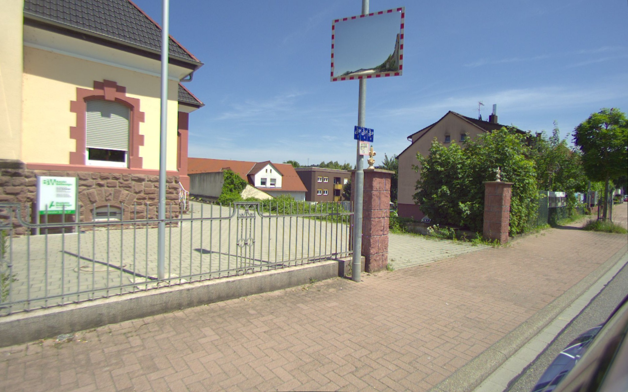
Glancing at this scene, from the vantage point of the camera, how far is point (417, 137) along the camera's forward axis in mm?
41023

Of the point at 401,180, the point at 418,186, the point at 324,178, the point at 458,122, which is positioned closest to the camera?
the point at 418,186

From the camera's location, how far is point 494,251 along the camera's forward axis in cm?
801

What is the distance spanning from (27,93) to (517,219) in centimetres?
1460

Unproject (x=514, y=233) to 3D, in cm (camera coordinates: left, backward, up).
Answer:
(-628, -998, -122)

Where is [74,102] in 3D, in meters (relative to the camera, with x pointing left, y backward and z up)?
(7.02, -9.67, 2.58)

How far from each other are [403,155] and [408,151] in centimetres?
79

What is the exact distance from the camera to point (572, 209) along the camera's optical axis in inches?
707

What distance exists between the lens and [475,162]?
10.6 metres

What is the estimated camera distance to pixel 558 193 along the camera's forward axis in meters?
15.4

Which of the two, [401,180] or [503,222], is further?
[401,180]

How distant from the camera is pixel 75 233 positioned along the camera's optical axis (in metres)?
9.16

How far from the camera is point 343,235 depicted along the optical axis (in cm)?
552

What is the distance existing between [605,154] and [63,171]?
65.8 ft

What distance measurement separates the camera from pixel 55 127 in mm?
9396

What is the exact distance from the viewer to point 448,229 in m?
10.3

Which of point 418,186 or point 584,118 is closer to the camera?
point 418,186

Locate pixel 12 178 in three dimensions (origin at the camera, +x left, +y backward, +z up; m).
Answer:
(7.51, -8.21, 0.34)

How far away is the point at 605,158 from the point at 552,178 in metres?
2.30

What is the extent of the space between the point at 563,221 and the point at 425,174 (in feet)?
30.1

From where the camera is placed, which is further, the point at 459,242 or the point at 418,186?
the point at 418,186

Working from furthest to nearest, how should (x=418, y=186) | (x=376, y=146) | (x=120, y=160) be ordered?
(x=418, y=186)
(x=120, y=160)
(x=376, y=146)

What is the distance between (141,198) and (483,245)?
34.7ft
